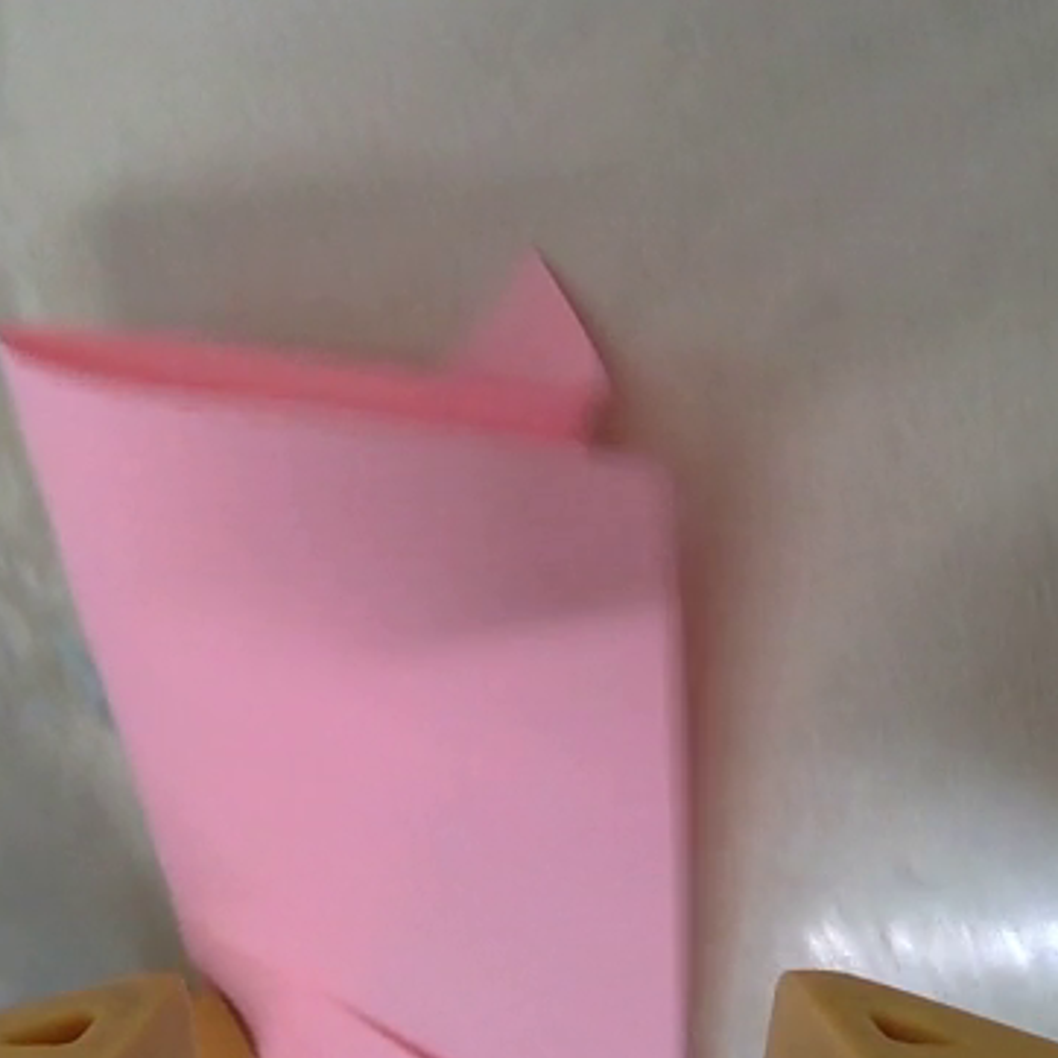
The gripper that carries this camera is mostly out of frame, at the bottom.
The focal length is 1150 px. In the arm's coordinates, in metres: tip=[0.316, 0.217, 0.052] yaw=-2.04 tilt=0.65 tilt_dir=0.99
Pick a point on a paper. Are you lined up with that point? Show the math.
Paper: at (375, 594)
Spot straight below the gripper: (721, 803)
Error right in the image ≈ -0.041 m
Error up in the image ≈ 0.017 m
Image right, in the arm's axes = (cos(yaw), sin(yaw)) = (cos(-2.04), sin(-2.04)) = (-0.452, -0.892)
Image up, in the arm's axes = (-sin(yaw), cos(yaw)) = (0.892, -0.452)
Move = error right × image right + error up × image up = -0.041 × (-0.452, -0.892) + 0.017 × (0.892, -0.452) = (0.034, 0.029) m
Target = tip + move = (0.316, 0.217) + (0.034, 0.029) = (0.350, 0.246) m
Distance to move = √(0.034² + 0.029²) = 0.045 m
Lined up (within 0.02 m)? 0.045 ≥ 0.02, so no
